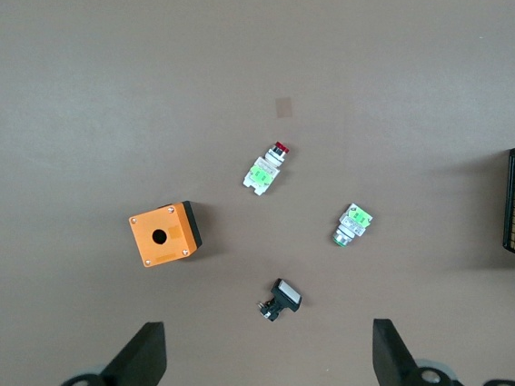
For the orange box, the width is 8.8 centimeters.
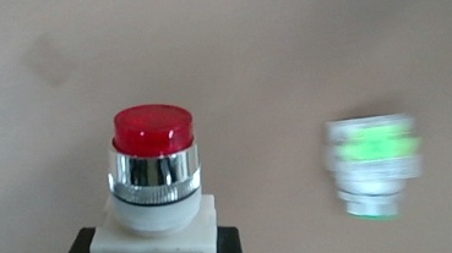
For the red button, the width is 2.3 centimeters.
